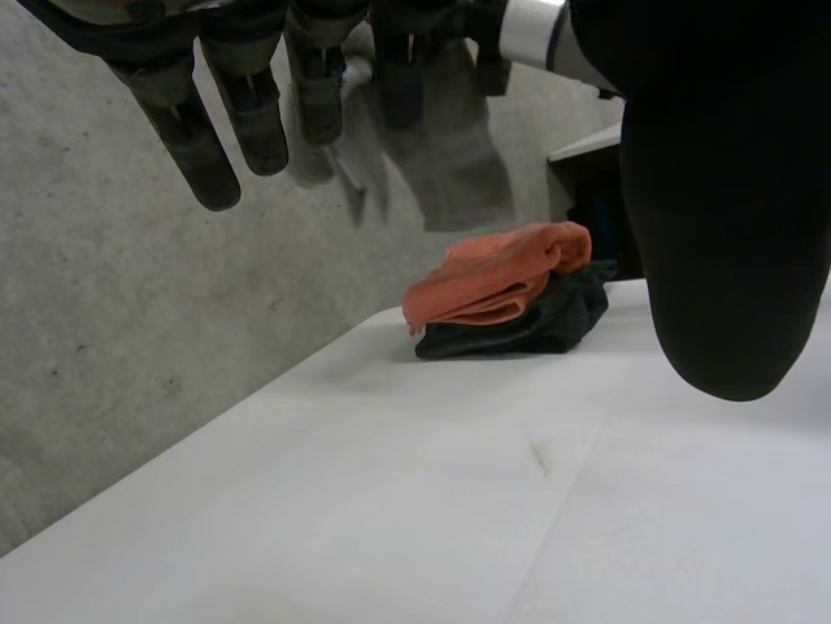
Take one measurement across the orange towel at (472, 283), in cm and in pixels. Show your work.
Actual size ≈ 22.4 cm
Edges: (405, 298), (590, 257)
Size in the image = √((590 − 405)² + (298 − 257)²) = 189 px
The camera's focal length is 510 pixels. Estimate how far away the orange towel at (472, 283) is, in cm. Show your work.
Distance = focal length × actual size ÷ size in the image = 510 × 22.4 ÷ 189 = 60.4 cm
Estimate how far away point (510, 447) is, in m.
0.43
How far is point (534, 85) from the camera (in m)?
1.67
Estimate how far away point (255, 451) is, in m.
0.58
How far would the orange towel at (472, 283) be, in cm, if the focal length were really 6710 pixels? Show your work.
Distance = focal length × actual size ÷ size in the image = 6710 × 22.4 ÷ 189 = 795.3 cm
